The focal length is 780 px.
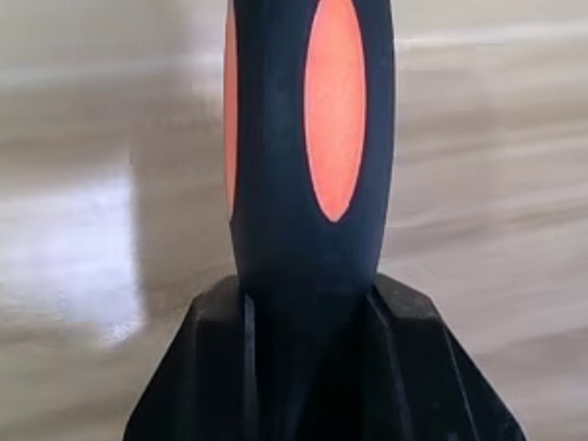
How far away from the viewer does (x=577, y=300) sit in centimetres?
20.7

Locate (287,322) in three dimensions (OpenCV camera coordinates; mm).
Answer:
(-1, 15, 116)

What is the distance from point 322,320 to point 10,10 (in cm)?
11.6

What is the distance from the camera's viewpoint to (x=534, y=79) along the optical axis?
21.5 centimetres

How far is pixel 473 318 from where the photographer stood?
0.20 meters

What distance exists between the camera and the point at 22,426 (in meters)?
0.17

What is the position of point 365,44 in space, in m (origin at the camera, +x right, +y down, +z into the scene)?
(0.010, -0.026, 0.117)

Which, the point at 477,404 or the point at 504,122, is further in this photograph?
the point at 504,122

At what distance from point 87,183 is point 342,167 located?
84 millimetres

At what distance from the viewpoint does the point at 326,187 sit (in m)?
0.12

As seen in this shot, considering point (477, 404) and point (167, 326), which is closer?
point (477, 404)

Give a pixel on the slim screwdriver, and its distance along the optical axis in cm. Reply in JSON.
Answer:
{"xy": [306, 159], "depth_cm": 11.4}

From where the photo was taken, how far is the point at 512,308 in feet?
0.66

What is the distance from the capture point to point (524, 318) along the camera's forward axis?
0.20m

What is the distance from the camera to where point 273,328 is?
0.381 ft

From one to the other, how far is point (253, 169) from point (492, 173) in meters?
0.11

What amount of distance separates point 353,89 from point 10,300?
0.319ft

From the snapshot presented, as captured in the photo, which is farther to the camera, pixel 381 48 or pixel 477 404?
pixel 381 48
